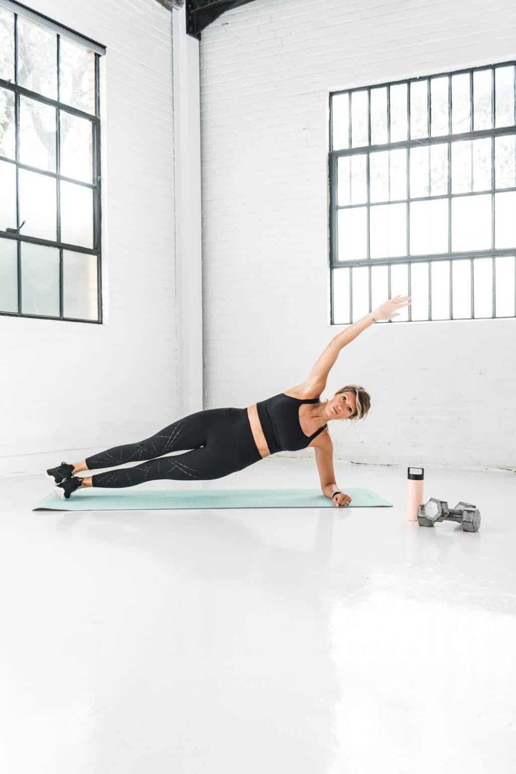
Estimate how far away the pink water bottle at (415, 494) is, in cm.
337.7
